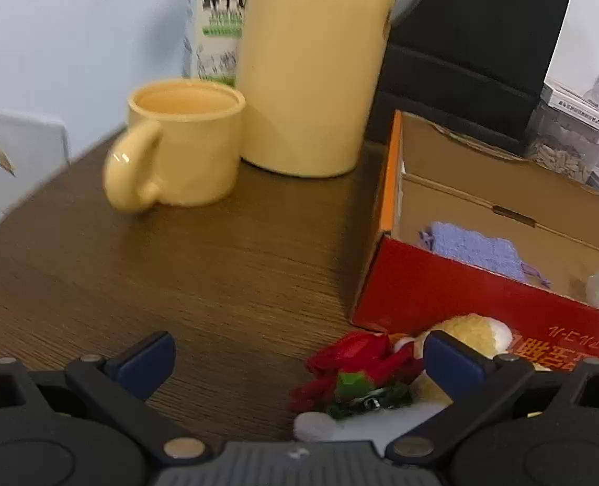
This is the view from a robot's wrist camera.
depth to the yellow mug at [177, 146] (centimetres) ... 26.8
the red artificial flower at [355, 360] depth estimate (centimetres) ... 15.2
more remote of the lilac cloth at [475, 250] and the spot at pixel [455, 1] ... spot at pixel [455, 1]
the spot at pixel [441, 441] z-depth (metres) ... 0.061
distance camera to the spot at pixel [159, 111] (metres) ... 0.309
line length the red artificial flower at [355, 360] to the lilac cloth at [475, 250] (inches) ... 8.0
